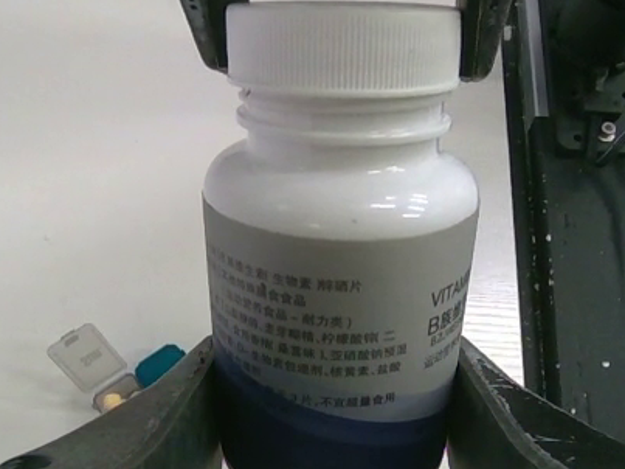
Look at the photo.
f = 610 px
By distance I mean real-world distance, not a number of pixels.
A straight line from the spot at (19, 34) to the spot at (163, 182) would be 0.179 m long.
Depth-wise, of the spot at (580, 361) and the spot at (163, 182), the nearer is the spot at (580, 361).
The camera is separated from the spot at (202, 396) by 0.117 m.
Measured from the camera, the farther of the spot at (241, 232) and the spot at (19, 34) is the spot at (19, 34).
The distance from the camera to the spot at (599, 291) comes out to 0.383 m.
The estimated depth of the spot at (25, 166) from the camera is 0.437 m.
